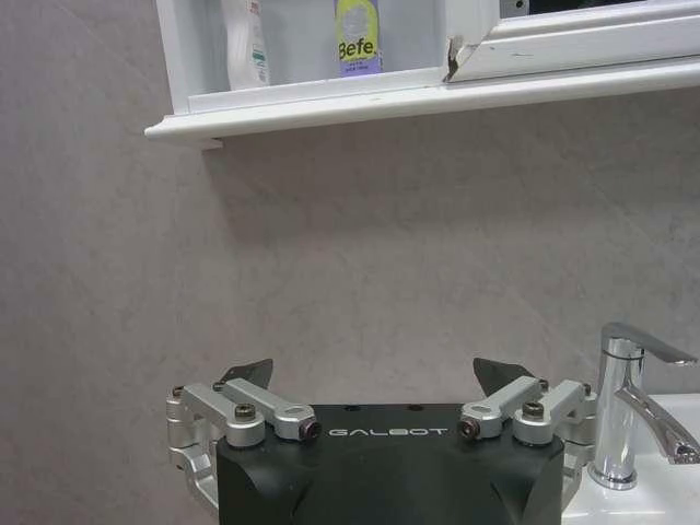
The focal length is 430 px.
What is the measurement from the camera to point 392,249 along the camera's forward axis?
1.751 feet

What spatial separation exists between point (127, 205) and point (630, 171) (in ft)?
2.015

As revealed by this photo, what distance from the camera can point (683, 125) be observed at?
1.578ft

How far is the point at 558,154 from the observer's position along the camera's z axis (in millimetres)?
497

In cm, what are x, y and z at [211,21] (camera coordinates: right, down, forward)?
(-15.8, -27.7, 48.1)

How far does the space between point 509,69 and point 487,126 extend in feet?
0.378

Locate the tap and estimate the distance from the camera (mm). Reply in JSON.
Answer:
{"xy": [630, 401], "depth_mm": 437}

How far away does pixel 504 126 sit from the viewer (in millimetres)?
495

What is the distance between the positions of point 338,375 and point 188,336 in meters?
0.208

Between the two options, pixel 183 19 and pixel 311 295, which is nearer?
pixel 183 19

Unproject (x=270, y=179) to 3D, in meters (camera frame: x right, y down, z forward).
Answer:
(-0.100, -0.107, 0.526)

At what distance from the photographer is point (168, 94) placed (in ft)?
1.689

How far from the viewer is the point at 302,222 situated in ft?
1.753

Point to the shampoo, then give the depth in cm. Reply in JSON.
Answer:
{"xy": [358, 38], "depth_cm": 41.4}

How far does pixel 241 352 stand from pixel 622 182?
51.9 cm

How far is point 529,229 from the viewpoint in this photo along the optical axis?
51.7 cm

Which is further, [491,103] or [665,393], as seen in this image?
[665,393]

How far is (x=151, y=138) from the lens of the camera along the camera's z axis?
0.407m
